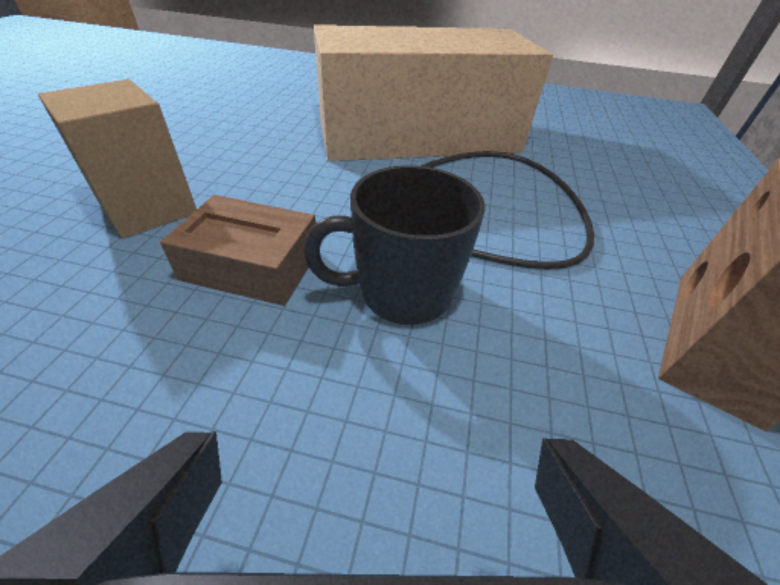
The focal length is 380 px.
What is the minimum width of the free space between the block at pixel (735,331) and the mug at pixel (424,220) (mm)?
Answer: 134
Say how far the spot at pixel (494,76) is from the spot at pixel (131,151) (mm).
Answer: 339
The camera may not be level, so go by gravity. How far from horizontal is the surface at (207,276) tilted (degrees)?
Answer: 90
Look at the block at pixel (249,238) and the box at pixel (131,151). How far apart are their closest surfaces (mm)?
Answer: 39
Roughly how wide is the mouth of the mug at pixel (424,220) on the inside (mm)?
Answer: 75
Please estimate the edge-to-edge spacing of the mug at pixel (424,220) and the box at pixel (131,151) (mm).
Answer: 153
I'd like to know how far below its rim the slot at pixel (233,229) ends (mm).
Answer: 5
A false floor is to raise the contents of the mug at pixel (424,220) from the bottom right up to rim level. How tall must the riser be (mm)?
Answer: 78
